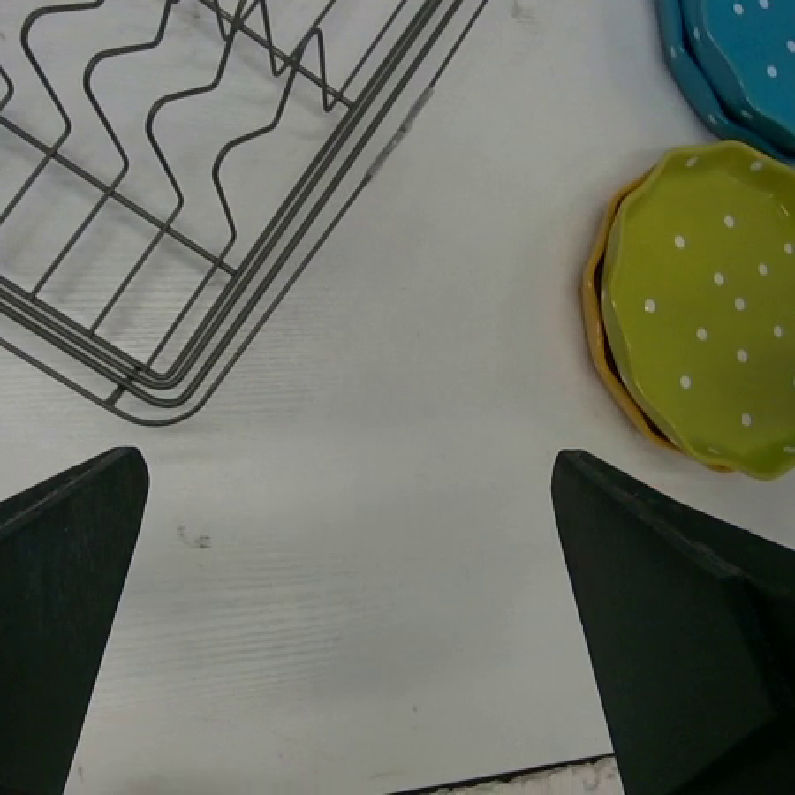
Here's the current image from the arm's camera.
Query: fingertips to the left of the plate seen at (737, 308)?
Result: yes
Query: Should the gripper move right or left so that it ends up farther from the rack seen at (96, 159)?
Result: right
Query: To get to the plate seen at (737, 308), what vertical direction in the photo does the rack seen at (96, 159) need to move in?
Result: down
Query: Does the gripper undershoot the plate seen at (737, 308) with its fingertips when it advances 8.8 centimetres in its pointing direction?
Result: yes
